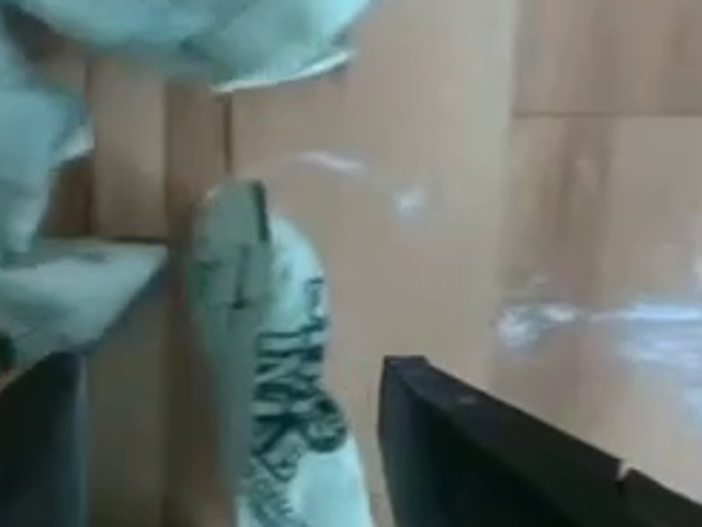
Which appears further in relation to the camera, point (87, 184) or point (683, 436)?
point (683, 436)

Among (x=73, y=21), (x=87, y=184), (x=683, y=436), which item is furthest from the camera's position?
(x=683, y=436)

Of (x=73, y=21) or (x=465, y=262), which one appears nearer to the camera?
(x=73, y=21)

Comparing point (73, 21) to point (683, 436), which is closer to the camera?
point (73, 21)

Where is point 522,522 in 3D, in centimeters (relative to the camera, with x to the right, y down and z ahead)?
(1.3, 2.0, 7.9)

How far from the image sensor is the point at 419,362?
0.108m

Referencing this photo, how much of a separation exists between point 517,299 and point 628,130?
0.085 feet

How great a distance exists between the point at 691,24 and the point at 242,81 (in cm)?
6.5

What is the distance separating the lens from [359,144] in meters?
0.118

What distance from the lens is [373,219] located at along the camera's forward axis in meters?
0.121

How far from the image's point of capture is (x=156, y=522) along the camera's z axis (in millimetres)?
119

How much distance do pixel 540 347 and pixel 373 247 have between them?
27 mm

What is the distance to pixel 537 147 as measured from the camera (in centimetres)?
12.6

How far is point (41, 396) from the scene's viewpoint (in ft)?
0.291

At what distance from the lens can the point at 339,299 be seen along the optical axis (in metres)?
0.121

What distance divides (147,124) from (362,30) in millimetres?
29

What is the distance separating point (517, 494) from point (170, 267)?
52 mm

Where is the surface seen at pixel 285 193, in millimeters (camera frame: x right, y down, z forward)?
(-9, -9, 116)

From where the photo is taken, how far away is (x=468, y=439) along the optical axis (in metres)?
0.086

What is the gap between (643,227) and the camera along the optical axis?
0.132m

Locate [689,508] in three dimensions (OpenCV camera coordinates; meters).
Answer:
(0.024, 0.018, 0.076)

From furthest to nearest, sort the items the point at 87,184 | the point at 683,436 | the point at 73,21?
the point at 683,436 → the point at 87,184 → the point at 73,21

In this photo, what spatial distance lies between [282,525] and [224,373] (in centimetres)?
1.8
